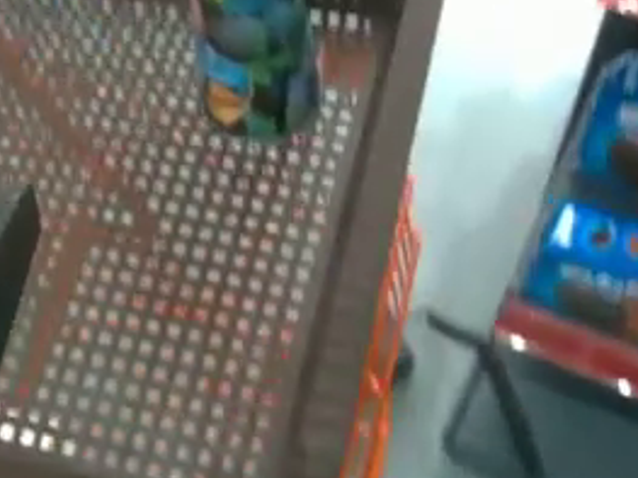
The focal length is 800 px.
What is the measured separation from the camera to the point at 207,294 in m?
0.405

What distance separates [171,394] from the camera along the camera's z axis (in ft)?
1.255

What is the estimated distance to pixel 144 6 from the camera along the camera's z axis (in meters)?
0.490

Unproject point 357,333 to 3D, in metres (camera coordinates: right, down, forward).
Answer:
(0.015, 0.038, 0.317)

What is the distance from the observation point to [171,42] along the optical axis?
0.479 m

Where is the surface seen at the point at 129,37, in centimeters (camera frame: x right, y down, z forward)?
(-11.6, -12.3, 48.1)

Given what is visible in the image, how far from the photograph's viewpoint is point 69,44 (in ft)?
1.578

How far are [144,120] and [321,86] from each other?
104 millimetres

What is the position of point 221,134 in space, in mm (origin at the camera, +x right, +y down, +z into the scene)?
(-55, -59, 447)

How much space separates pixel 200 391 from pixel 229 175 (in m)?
0.122

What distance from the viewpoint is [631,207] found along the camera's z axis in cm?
68.0

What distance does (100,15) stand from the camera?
1.606 ft

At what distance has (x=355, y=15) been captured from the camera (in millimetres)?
475

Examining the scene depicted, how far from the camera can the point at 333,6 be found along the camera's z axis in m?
0.478
